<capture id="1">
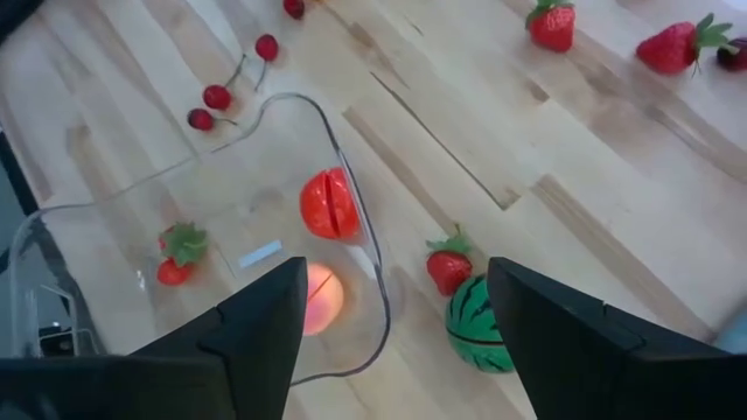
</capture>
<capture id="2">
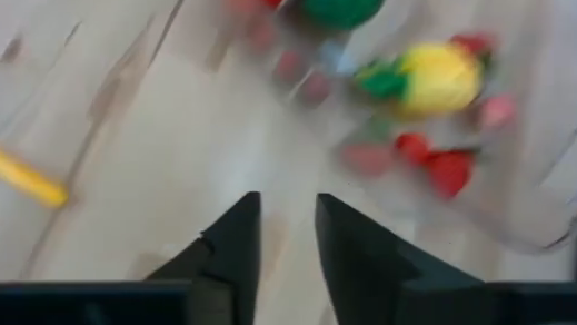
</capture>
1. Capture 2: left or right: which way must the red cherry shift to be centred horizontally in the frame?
Left
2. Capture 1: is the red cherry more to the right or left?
Left
